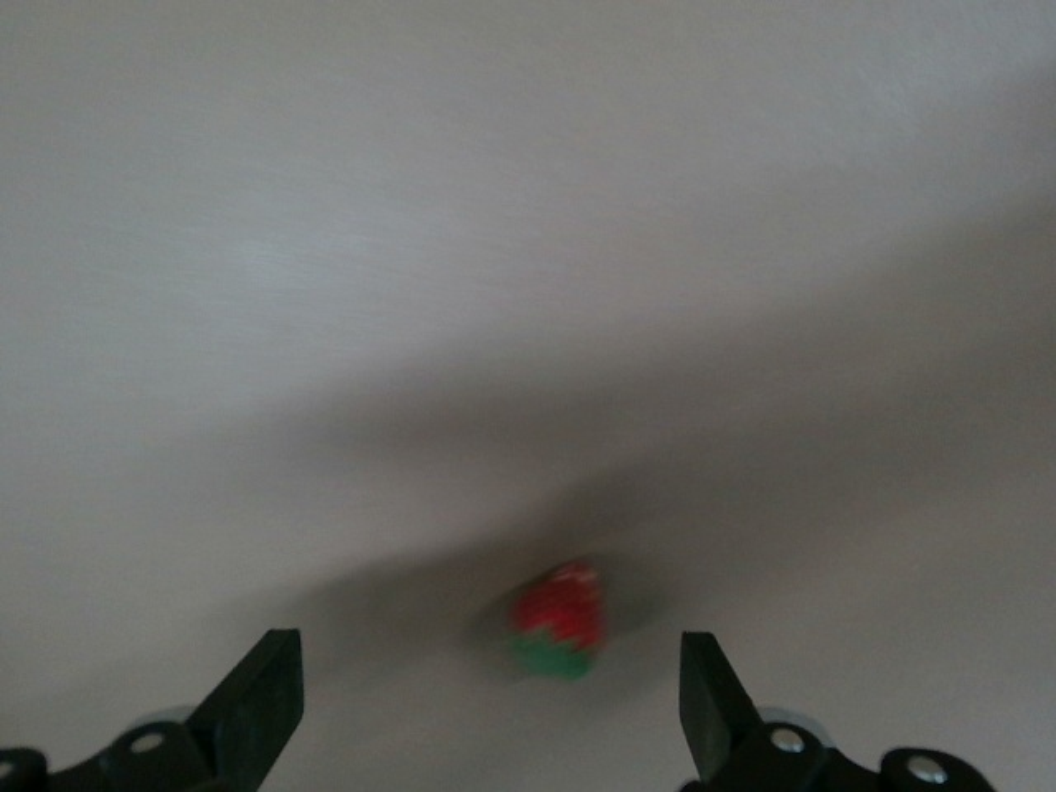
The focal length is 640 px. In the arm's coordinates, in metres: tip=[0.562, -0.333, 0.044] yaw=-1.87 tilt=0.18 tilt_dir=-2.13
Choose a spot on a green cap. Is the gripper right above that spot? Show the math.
Green cap: pixel (560, 621)
Spot straight below the gripper: (476, 570)
Error right in the picture ≈ 0.024 m
Error up in the picture ≈ -0.011 m
Picture right, in the arm's axes = (cos(yaw), sin(yaw)) = (cos(-1.87), sin(-1.87)) = (-0.295, -0.956)
Picture up, in the arm's axes = (-sin(yaw), cos(yaw)) = (0.956, -0.295)
Move = error right · picture right + error up · picture up = 0.024 · (-0.295, -0.956) + (-0.011) · (0.956, -0.295) = (-0.018, -0.020) m
Goal = tip + move = (0.562, -0.333) + (-0.018, -0.020) = (0.544, -0.353) m
Length of the move = √((-0.018)² + (-0.020)²) = 0.027 m
Lined up (within 0.02 m)? 0.027 ≥ 0.02, so no
